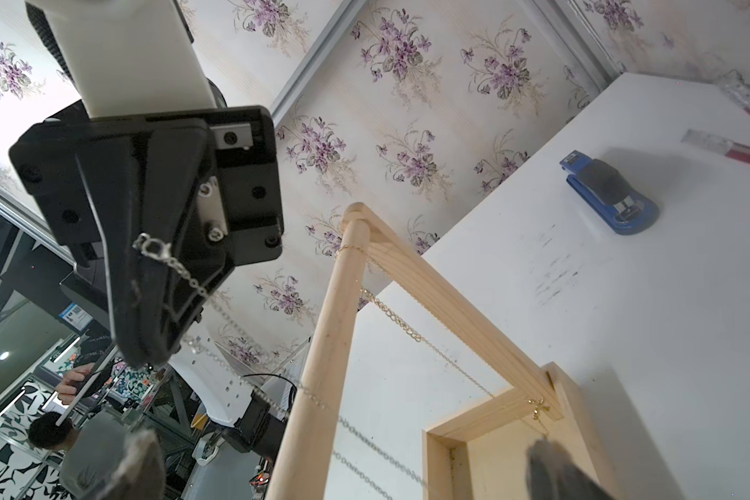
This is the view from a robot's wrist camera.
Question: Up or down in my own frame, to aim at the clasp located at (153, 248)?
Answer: up

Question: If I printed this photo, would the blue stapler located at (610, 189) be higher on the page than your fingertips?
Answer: yes

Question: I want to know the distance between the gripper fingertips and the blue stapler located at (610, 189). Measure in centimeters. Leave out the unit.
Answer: 39.9

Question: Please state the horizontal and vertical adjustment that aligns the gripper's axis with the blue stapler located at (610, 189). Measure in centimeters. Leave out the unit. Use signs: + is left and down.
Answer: -26.9, 2.8

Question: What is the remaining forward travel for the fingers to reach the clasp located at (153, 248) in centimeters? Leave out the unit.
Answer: 4.3

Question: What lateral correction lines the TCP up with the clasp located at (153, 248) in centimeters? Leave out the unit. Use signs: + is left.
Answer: 6.2

